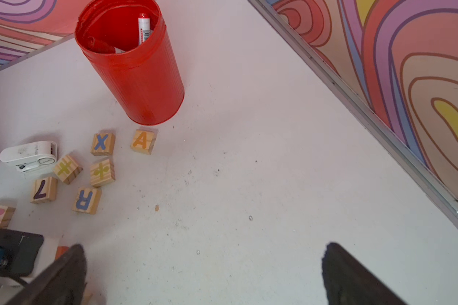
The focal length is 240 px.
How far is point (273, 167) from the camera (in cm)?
35.1
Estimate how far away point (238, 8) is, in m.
0.506
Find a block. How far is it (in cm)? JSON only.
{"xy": [88, 196], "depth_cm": 34.4}
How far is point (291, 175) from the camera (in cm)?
34.4
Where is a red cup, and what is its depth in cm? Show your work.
Pixel: (139, 73)
Edges: (102, 79), (167, 34)
Apparent span = √((167 − 102)² + (79 − 34)²) = 79 px
Physical span ≈ 9.8 cm
Depth = focal length × physical span ÷ apparent span = 240 × 9.8 ÷ 79 = 29.8 cm
